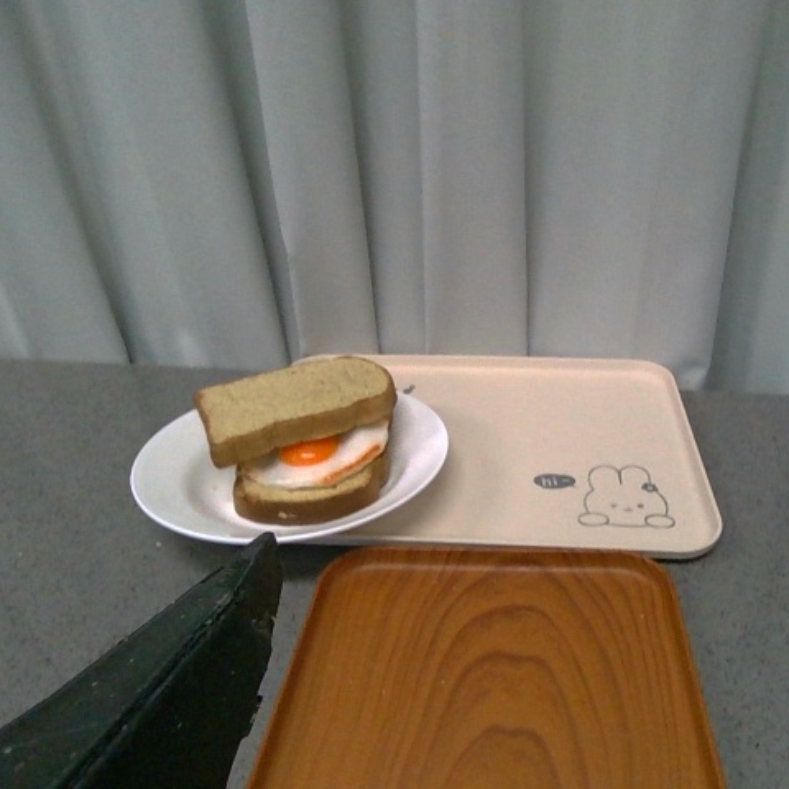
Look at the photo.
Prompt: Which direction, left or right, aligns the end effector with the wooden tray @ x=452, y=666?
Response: left

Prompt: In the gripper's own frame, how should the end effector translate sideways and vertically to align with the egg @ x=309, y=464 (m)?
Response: left: 0.133 meters; down: 0.202 meters

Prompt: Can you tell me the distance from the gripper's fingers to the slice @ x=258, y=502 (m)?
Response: 0.383 meters

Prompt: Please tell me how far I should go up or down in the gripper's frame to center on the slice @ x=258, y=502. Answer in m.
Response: down: 0.212 meters

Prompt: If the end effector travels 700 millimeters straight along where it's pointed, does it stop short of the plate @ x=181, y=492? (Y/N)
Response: N

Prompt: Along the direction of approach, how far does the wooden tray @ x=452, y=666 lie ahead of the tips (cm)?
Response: 16.7 centimeters

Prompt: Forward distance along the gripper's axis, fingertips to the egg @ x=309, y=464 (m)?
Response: 0.305 meters

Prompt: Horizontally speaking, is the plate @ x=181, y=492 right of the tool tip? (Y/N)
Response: N

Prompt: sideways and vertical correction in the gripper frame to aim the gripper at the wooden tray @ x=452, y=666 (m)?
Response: left: 0.026 meters; down: 0.242 meters

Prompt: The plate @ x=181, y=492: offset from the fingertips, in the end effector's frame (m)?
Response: left: 0.226 meters; down: 0.221 meters; forward: 0.296 meters

